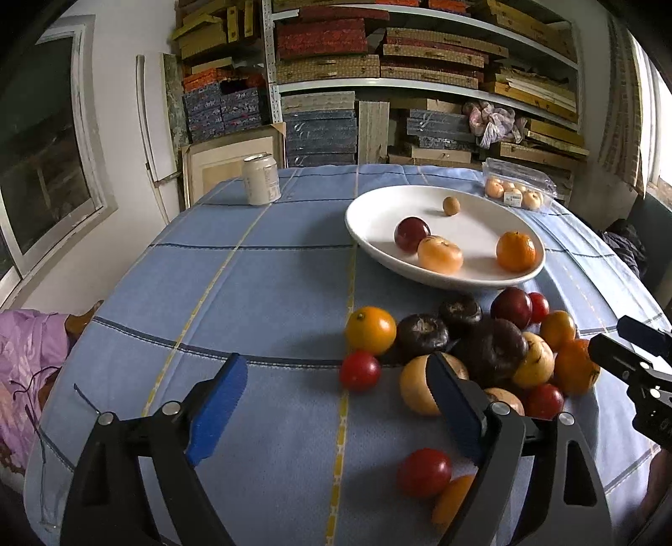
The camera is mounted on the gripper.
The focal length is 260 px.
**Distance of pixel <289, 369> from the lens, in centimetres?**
19.1

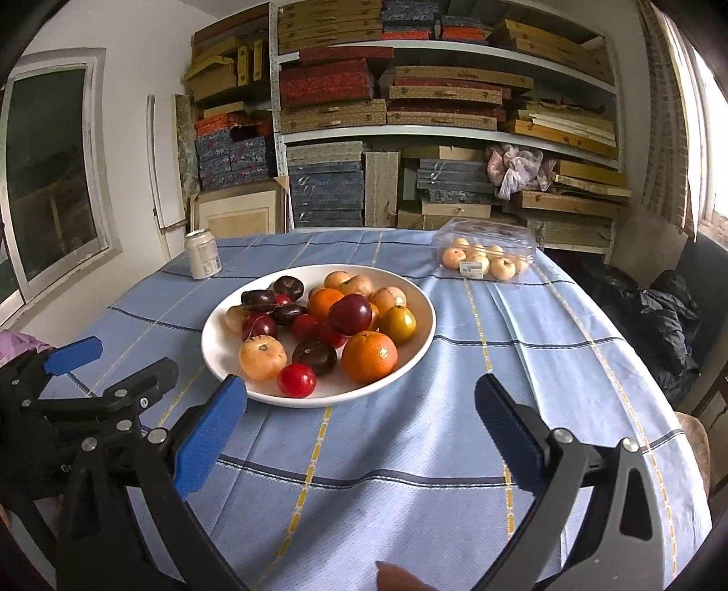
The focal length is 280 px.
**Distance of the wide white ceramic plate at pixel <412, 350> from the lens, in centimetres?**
25.6

